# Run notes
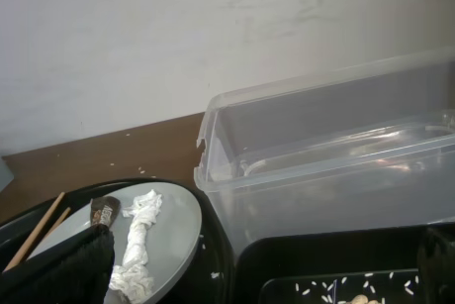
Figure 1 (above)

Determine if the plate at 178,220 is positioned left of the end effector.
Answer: Yes.
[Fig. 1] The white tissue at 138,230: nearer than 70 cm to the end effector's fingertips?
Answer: Yes.
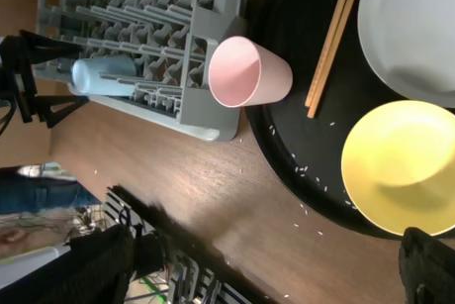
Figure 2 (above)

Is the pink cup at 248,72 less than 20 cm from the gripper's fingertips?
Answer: No.
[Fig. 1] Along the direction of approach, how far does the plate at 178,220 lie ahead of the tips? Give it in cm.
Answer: Approx. 21.7 cm.
